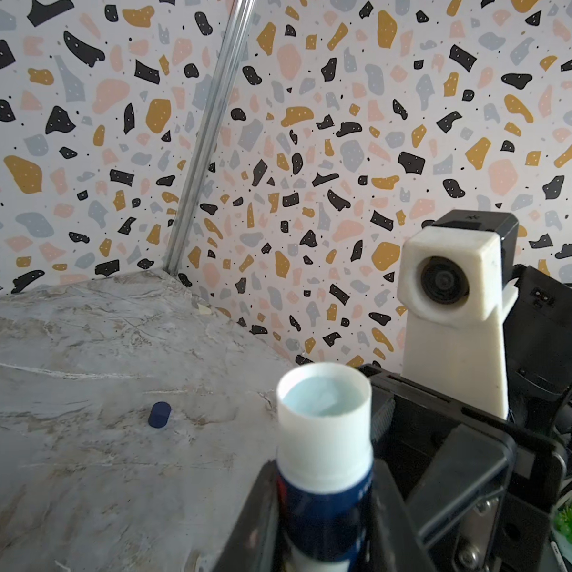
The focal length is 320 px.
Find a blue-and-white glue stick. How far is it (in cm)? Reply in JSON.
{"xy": [323, 392], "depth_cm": 8.0}
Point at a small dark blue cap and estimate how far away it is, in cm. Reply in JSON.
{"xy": [161, 408], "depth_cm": 46.2}
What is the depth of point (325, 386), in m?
0.08
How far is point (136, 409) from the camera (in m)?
0.47
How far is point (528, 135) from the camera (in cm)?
60.2
